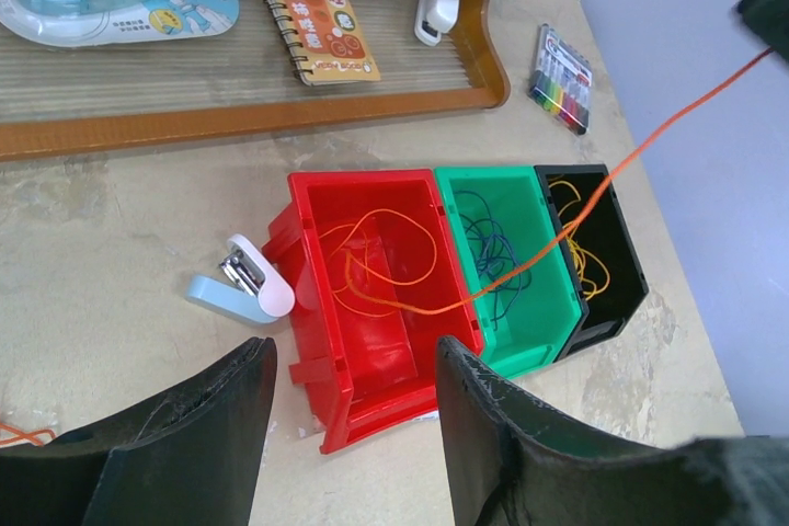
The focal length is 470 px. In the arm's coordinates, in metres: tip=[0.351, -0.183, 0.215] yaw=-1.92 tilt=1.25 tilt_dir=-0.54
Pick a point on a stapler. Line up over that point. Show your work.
Stapler: at (256, 300)
Going straight down, the gripper lands at: (211, 398)
Offset right in the picture ≈ 0.016 m
Offset up in the picture ≈ 0.063 m
Picture right, in the arm's axes = (cos(yaw), sin(yaw)) = (cos(-1.92), sin(-1.92)) = (-0.342, -0.940)
Picture up, in the arm's axes = (-sin(yaw), cos(yaw)) = (0.940, -0.342)
Move = offset right × picture right + offset up × picture up = 0.016 × (-0.342, -0.940) + 0.063 × (0.940, -0.342) = (0.054, -0.037) m
Target = tip + move = (0.351, -0.183) + (0.054, -0.037) = (0.405, -0.220) m
Length of the move = √(0.054² + (-0.037)²) = 0.065 m
Lined up already (within 0.02 m)? 0.065 ≥ 0.02, so no
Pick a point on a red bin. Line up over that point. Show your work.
Red bin: at (363, 369)
Going straight down, the gripper lands at: (211, 398)
Offset right in the picture ≈ 0.113 m
Offset up in the picture ≈ 0.028 m
Picture right, in the arm's axes = (cos(yaw), sin(yaw)) = (cos(-1.92), sin(-1.92)) = (-0.342, -0.940)
Picture up, in the arm's axes = (-sin(yaw), cos(yaw)) = (0.940, -0.342)
Move = offset right × picture right + offset up × picture up = 0.113 × (-0.342, -0.940) + 0.028 × (0.940, -0.342) = (-0.012, -0.116) m
Target = tip + move = (0.351, -0.183) + (-0.012, -0.116) = (0.339, -0.299) m
Length of the move = √((-0.012)² + (-0.116)²) = 0.117 m
Lined up already (within 0.02 m)? 0.117 ≥ 0.02, so no
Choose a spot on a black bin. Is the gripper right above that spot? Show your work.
Black bin: at (602, 236)
Going straight down, the gripper lands at: (211, 398)
Offset right in the picture ≈ 0.369 m
Offset up in the picture ≈ 0.182 m
Picture right, in the arm's axes = (cos(yaw), sin(yaw)) = (cos(-1.92), sin(-1.92)) = (-0.342, -0.940)
Picture up, in the arm's axes = (-sin(yaw), cos(yaw)) = (0.940, -0.342)
Move = offset right × picture right + offset up × picture up = 0.369 × (-0.342, -0.940) + 0.182 × (0.940, -0.342) = (0.045, -0.409) m
Target = tip + move = (0.351, -0.183) + (0.045, -0.409) = (0.396, -0.592) m
Length of the move = √(0.045² + (-0.409)²) = 0.411 m
Lined up (within 0.02 m)? 0.411 ≥ 0.02, so no
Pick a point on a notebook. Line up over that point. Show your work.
Notebook: at (318, 24)
Going straight down, the gripper lands at: (211, 398)
Offset right in the picture ≈ 0.040 m
Offset up in the picture ≈ 0.312 m
Picture right, in the arm's axes = (cos(yaw), sin(yaw)) = (cos(-1.92), sin(-1.92)) = (-0.342, -0.940)
Picture up, in the arm's axes = (-sin(yaw), cos(yaw)) = (0.940, -0.342)
Move = offset right × picture right + offset up × picture up = 0.040 × (-0.342, -0.940) + 0.312 × (0.940, -0.342) = (0.280, -0.144) m
Target = tip + move = (0.351, -0.183) + (0.280, -0.144) = (0.631, -0.327) m
Length of the move = √(0.280² + (-0.144)²) = 0.315 m
Lined up already (within 0.02 m)? 0.315 ≥ 0.02, so no
